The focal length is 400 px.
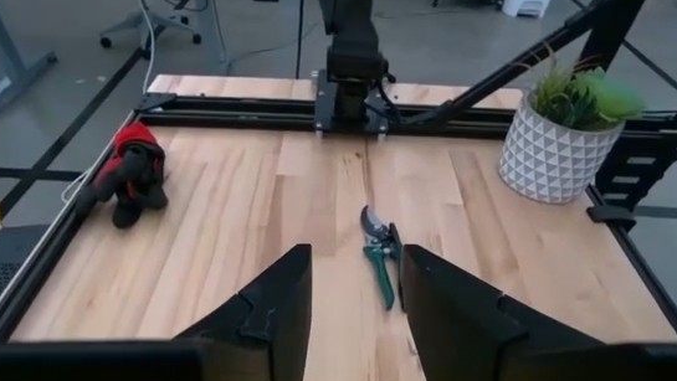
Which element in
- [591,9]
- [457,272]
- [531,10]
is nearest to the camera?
[457,272]

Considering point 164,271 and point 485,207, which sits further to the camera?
point 485,207

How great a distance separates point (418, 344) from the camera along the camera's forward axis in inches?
3.66

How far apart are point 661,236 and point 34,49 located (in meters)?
3.858

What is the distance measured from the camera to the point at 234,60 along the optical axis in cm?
273.8

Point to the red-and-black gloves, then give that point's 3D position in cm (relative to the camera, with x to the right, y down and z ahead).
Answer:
[134,173], at (-27.2, -2.3, 52.4)

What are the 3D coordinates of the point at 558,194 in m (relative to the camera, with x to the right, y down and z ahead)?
(0.313, 0.005, 0.584)

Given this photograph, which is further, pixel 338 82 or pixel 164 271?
pixel 338 82

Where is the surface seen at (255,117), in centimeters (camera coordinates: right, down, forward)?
(-14.7, -12.9, 70.5)

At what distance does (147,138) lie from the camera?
1.917 feet

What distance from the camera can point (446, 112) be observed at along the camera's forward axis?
678mm

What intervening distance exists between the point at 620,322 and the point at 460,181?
0.873ft

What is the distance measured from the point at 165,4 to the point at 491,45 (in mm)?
2543

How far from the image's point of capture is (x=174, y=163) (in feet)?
2.046

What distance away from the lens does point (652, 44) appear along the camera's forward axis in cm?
324.4

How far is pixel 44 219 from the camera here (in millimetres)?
1633

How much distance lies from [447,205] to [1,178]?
2.115 metres

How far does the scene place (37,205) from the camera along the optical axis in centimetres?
168.9
